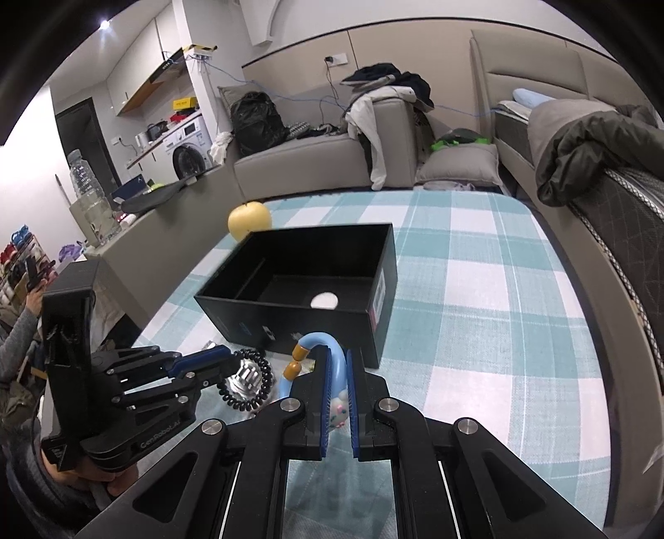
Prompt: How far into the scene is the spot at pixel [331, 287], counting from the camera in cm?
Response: 29.8 cm

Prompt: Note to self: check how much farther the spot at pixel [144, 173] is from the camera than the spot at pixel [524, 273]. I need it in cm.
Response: 188.6 cm

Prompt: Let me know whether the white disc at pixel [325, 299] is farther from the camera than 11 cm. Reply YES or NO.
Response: YES

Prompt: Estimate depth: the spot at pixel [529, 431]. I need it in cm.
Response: 12.9 cm

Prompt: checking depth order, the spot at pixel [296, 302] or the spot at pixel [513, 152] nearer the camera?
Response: the spot at pixel [296, 302]

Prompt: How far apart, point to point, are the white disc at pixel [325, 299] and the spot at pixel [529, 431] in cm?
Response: 23.9 cm

